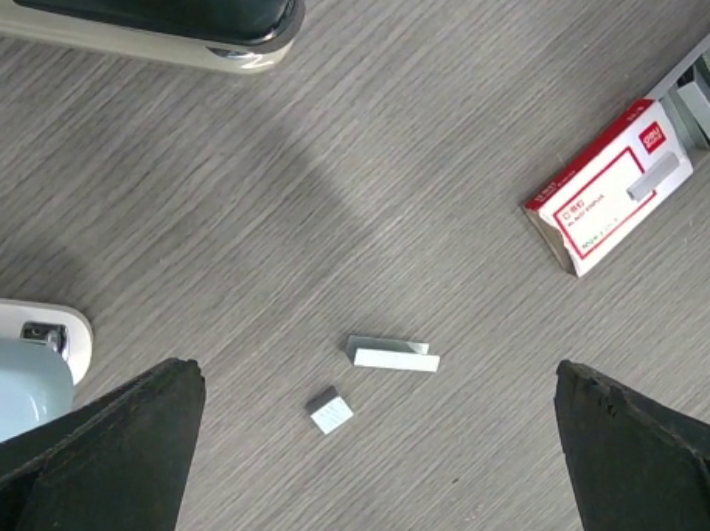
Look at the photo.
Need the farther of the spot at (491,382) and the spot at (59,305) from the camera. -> the spot at (491,382)
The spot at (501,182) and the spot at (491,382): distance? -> roughly 9.0 cm
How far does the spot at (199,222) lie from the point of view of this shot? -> roughly 21.8 cm
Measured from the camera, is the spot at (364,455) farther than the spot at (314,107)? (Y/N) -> Y
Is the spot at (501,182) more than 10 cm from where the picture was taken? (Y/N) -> Y
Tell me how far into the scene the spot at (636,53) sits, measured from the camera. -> roughly 24.4 cm
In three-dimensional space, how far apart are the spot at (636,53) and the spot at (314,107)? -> roughly 13.4 cm
